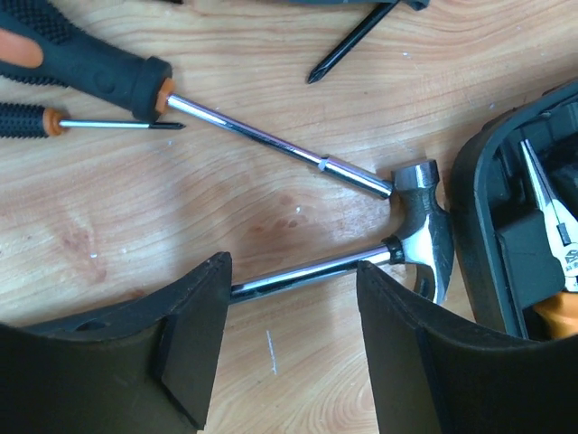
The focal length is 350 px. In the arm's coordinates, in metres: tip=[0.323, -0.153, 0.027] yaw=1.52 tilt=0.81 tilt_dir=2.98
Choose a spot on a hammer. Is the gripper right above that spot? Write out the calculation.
Hammer: at (422, 243)
Where the gripper would land: (289, 257)
Gap right in the picture: about 0.057 m
Gap up in the picture: about 0.010 m
Picture right, in the arm's axes = (cos(yaw), sin(yaw)) = (cos(1.52), sin(1.52)) = (0.051, 0.999)
Picture up, in the arm's axes = (-sin(yaw), cos(yaw)) = (-0.999, 0.051)
Move = gap right * picture right + gap up * picture up = 0.057 * (0.051, 0.999) + 0.010 * (-0.999, 0.051) = (-0.007, 0.057) m
Target = tip + move = (0.323, -0.153) + (-0.007, 0.057) = (0.316, -0.096) m
Distance to move = sqrt((-0.007)^2 + 0.057^2) = 0.057 m
Lined up (within 0.02 m)? 0.057 >= 0.02, so no
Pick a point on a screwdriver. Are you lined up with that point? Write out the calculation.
Screwdriver: at (45, 50)
Where the gripper would land: (289, 257)
Gap right in the picture: about -0.089 m
Gap up in the picture: about 0.078 m
Picture right, in the arm's axes = (cos(yaw), sin(yaw)) = (cos(1.52), sin(1.52)) = (0.051, 0.999)
Picture up, in the arm's axes = (-sin(yaw), cos(yaw)) = (-0.999, 0.051)
Move = gap right * picture right + gap up * picture up = -0.089 * (0.051, 0.999) + 0.078 * (-0.999, 0.051) = (-0.082, -0.085) m
Target = tip + move = (0.323, -0.153) + (-0.082, -0.085) = (0.241, -0.238) m
Distance to move = sqrt((-0.082)^2 + (-0.085)^2) = 0.118 m
Lined up (within 0.02 m)? 0.118 >= 0.02, so no
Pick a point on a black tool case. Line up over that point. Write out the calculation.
Black tool case: at (510, 273)
Where the gripper would land: (289, 257)
Gap right in the picture: about 0.089 m
Gap up in the picture: about -0.001 m
Picture right, in the arm's axes = (cos(yaw), sin(yaw)) = (cos(1.52), sin(1.52)) = (0.051, 0.999)
Picture up, in the arm's axes = (-sin(yaw), cos(yaw)) = (-0.999, 0.051)
Move = gap right * picture right + gap up * picture up = 0.089 * (0.051, 0.999) + (-0.001) * (-0.999, 0.051) = (0.006, 0.089) m
Target = tip + move = (0.323, -0.153) + (0.006, 0.089) = (0.329, -0.064) m
Distance to move = sqrt(0.006^2 + 0.089^2) = 0.089 m
Already lined up (within 0.02 m)? 0.089 >= 0.02, so no
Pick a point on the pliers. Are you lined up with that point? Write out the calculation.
Pliers: at (558, 311)
Where the gripper would land: (289, 257)
Gap right in the picture: about 0.120 m
Gap up in the picture: about -0.020 m
Picture right, in the arm's axes = (cos(yaw), sin(yaw)) = (cos(1.52), sin(1.52)) = (0.051, 0.999)
Picture up, in the arm's axes = (-sin(yaw), cos(yaw)) = (-0.999, 0.051)
Move = gap right * picture right + gap up * picture up = 0.120 * (0.051, 0.999) + (-0.020) * (-0.999, 0.051) = (0.026, 0.119) m
Target = tip + move = (0.323, -0.153) + (0.026, 0.119) = (0.349, -0.034) m
Distance to move = sqrt(0.026^2 + 0.119^2) = 0.122 m
Lined up (within 0.02 m)? 0.122 >= 0.02, so no
